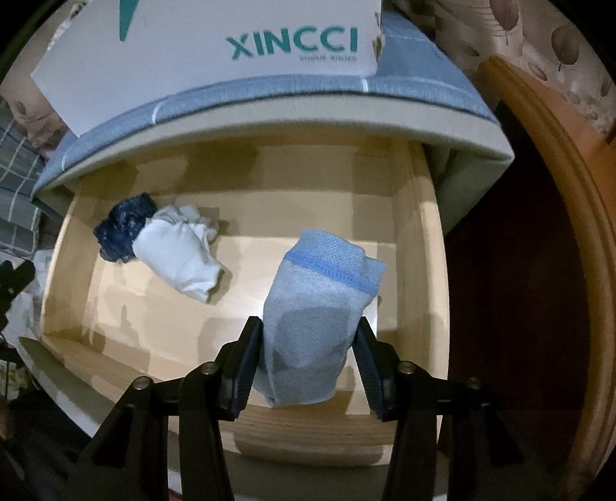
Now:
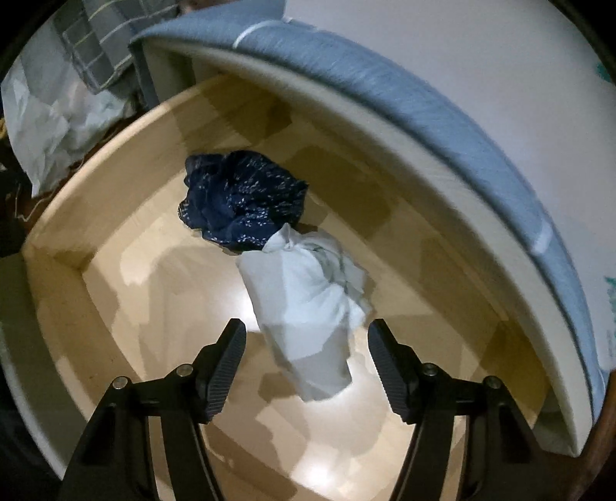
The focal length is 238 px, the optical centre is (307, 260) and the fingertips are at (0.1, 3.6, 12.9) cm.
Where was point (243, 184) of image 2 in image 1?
[120, 219]
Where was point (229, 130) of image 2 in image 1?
[109, 202]
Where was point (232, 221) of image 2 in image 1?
[126, 240]
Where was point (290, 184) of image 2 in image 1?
[137, 200]
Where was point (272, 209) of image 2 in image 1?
[135, 217]
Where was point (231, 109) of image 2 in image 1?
[102, 190]
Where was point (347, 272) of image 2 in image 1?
[184, 213]
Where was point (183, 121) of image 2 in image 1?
[81, 216]
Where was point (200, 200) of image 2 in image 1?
[107, 244]
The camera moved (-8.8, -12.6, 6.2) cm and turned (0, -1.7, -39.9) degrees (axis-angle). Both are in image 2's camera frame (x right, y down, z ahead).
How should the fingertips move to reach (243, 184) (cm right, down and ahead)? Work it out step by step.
Match in image 1: (120, 219)
Lens distortion: too large to triangulate
Estimated depth: about 16.2 cm
Right of the camera: about -4.7 cm
Down from the camera: about -5.6 cm
From the fingertips = (right, down, depth) - fingertips = (-4.7, -5.6, 16.2) - (0.1, 3.6, 12.9) = (-4.8, -9.2, 3.3) cm
Between the fingers? no
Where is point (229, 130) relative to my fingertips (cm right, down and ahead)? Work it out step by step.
Match in image 1: (109, 202)
Lens distortion: too large to triangulate
Estimated depth: about 20.6 cm
Right of the camera: about -7.9 cm
Down from the camera: about -13.3 cm
From the fingertips = (right, down, depth) - fingertips = (-7.9, -13.3, 20.6) - (0.1, 3.6, 12.9) = (-8.0, -16.9, 7.7) cm
Between the fingers? no
